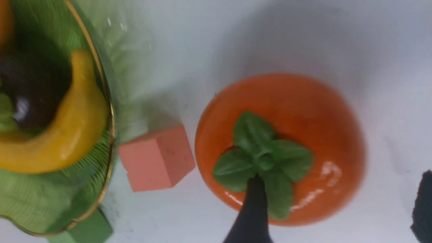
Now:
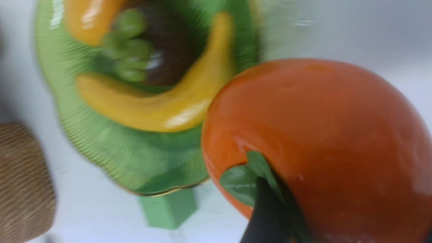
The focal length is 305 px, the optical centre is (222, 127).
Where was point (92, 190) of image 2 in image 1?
[20, 240]
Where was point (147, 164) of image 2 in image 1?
[55, 203]
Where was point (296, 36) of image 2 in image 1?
[145, 59]
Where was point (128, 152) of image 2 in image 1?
[35, 196]
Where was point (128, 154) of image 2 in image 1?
[35, 198]
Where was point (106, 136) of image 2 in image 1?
[12, 186]
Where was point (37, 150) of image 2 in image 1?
out of view
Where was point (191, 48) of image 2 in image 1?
[58, 87]
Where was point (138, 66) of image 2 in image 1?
[6, 117]
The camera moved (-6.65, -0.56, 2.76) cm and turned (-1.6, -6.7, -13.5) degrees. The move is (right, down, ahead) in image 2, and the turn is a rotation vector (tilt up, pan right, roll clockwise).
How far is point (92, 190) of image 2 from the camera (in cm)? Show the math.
Same point in image 1: (20, 240)
Lens distortion: small
With the camera's turn undone = (20, 240) rotated by (1.6, 6.7, 13.5) degrees = (51, 181)
Shift in x = 51 - 92 = -41 px
Pixels from centre = 51 - 222 = -171 px
Depth = (focal length * move right - pixels from centre * move ahead) / shift = (305 * (-6.65) - (-171) * 2.76) / (-41) = (-2028.25 - (-471.96)) / (-41) = -1556.29 / (-41) = 38.0 cm
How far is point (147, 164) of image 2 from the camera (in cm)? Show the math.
Same point in image 1: (55, 203)
Lens distortion: small
With the camera's turn undone = (55, 203) rotated by (1.6, 6.7, 13.5) degrees = (88, 156)
Shift in x = 88 - 147 = -59 px
Pixels from centre = 88 - 222 = -134 px
Depth = (focal length * move right - pixels from centre * move ahead) / shift = (305 * (-6.65) - (-134) * 2.76) / (-59) = (-2028.25 - (-369.84)) / (-59) = -1658.41 / (-59) = 28.1 cm
